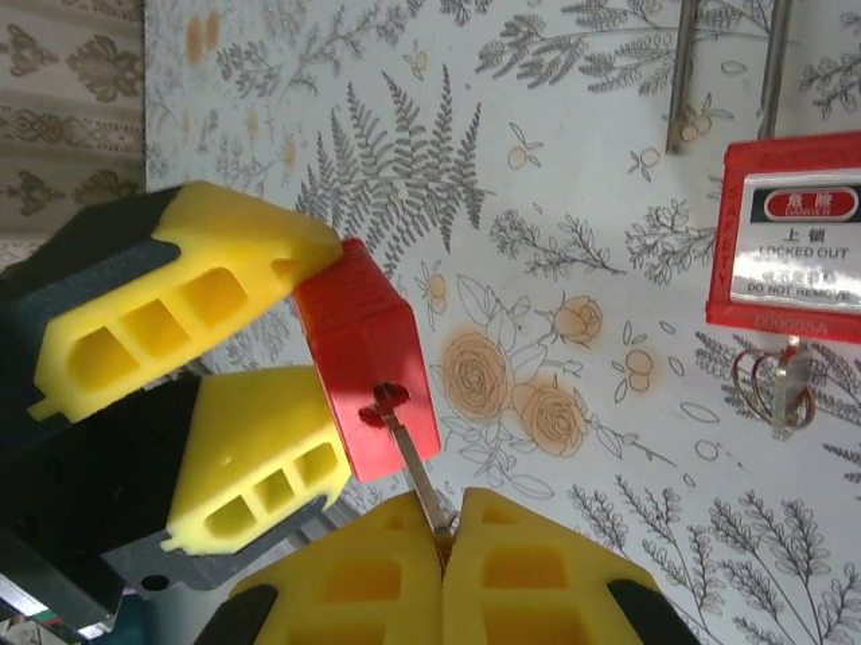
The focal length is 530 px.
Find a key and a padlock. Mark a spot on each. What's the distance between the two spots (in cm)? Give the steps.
Key: at (410, 464), depth ~ 8.9 cm
Padlock: at (370, 336), depth ~ 9.8 cm
Offset across the image ~ 2.3 cm
Depth offset = 9.8 - 8.9 = 0.9 cm
Straight-line distance = sqrt(offset across the image**2 + depth offset**2) = sqrt(2.3**2 + 0.9**2) = 2.5 cm
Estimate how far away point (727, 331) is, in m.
0.149
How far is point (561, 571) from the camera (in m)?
0.068
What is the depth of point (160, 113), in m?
0.508
